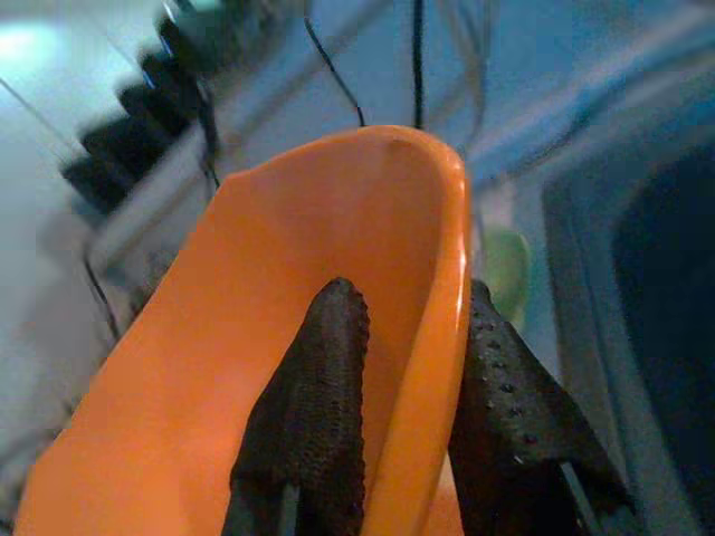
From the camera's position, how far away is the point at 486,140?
0.425 m

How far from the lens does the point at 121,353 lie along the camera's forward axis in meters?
0.189

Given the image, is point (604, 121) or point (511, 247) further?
point (604, 121)

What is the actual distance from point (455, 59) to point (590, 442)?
0.386 meters

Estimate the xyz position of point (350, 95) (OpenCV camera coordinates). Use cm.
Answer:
(-0.6, -16.5, 41.7)

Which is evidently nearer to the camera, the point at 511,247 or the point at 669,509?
the point at 669,509

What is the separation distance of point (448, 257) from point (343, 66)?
0.379 metres

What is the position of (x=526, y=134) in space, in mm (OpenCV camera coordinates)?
(155, -127, 409)

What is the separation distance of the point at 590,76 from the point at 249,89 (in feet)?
1.018

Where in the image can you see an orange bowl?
(279,312)

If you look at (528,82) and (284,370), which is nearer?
(284,370)

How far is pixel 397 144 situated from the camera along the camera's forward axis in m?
0.100

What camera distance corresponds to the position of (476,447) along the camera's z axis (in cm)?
6.3

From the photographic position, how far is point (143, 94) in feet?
1.886

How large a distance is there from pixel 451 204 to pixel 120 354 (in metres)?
0.167

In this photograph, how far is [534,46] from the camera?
36.7 cm

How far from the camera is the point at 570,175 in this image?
0.362 m

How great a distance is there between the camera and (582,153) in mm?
374
